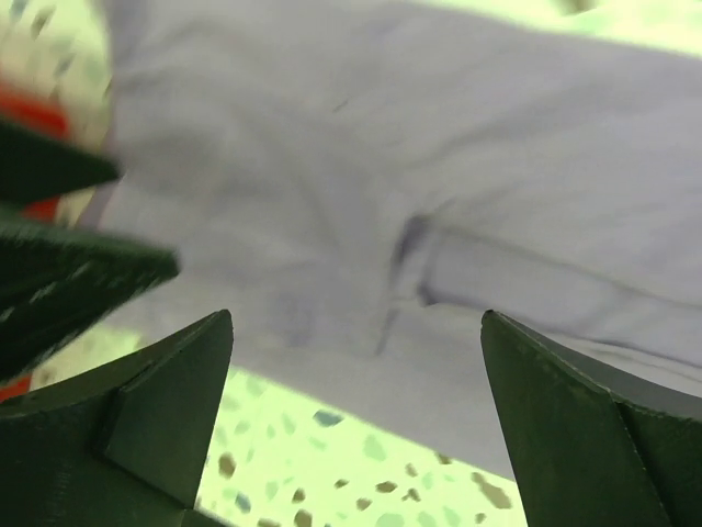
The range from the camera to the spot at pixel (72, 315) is 16.2 centimeters.
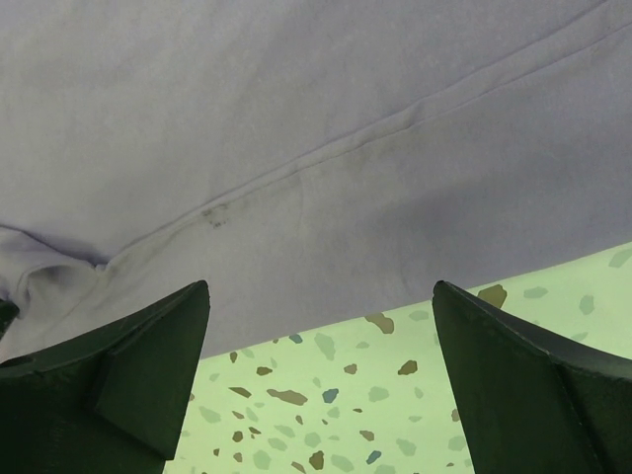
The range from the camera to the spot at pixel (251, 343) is 27.8 centimeters.
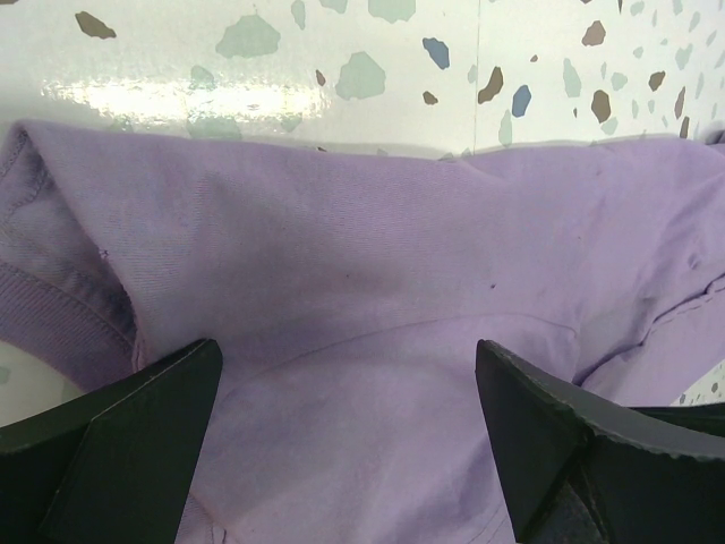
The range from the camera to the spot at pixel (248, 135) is 14.3 centimeters.
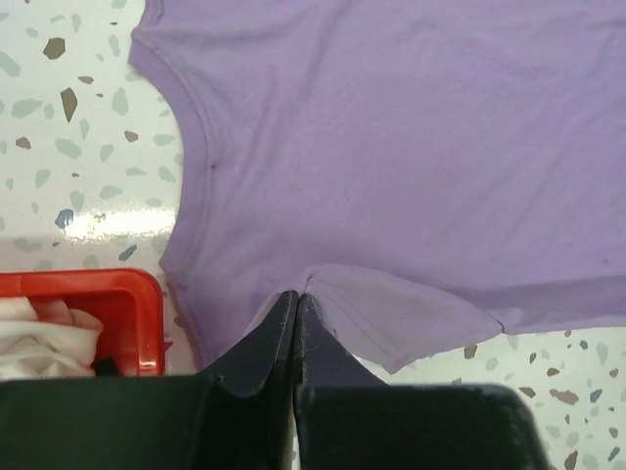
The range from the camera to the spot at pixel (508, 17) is 36.4 centimeters.
